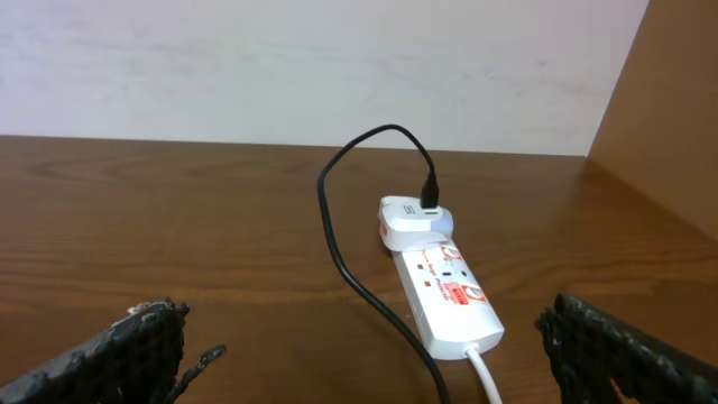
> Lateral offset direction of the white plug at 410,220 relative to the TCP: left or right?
The white plug at 410,220? right.
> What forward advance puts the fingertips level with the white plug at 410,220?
Still 9.4 inches.
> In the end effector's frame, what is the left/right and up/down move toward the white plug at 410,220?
You'd move 2.0 inches to the right and 3.6 inches down.
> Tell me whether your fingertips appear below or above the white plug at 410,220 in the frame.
In the frame, the fingertips are below the white plug at 410,220.
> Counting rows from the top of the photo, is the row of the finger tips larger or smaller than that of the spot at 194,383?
The row number is smaller for the finger tips.
